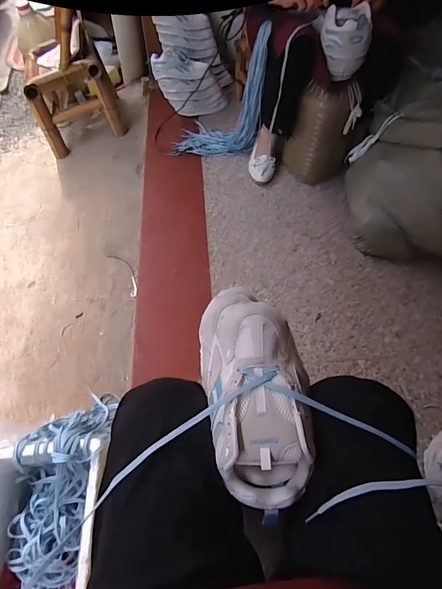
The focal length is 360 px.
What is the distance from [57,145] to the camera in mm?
1384

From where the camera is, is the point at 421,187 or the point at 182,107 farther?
the point at 182,107

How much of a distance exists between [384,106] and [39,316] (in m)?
1.215

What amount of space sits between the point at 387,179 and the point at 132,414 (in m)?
0.915

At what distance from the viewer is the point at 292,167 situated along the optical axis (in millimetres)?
1268

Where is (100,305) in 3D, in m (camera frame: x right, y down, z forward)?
(-0.349, 0.033, 1.043)

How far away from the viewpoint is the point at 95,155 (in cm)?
139.9

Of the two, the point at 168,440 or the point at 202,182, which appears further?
the point at 202,182

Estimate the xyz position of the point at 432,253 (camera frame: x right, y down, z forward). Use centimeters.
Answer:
(57.5, -11.1, 97.7)

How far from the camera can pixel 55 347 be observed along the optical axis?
999mm

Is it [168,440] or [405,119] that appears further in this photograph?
[405,119]

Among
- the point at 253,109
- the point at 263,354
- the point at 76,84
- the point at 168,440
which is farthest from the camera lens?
the point at 76,84

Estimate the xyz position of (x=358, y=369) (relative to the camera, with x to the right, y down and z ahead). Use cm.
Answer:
(35.2, 19.1, 92.2)

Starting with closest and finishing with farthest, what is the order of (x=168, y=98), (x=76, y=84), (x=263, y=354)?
(x=263, y=354), (x=168, y=98), (x=76, y=84)

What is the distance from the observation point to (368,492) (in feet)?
1.299

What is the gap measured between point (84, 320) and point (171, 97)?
3.068 feet

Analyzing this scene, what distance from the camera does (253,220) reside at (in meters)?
1.178

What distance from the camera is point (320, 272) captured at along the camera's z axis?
108.4 cm

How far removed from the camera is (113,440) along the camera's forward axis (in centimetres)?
45.6

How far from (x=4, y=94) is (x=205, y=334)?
1.837 metres

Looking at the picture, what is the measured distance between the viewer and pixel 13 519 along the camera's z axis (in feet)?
2.321

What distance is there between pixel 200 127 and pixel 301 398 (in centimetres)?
129.5

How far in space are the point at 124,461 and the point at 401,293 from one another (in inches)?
35.72
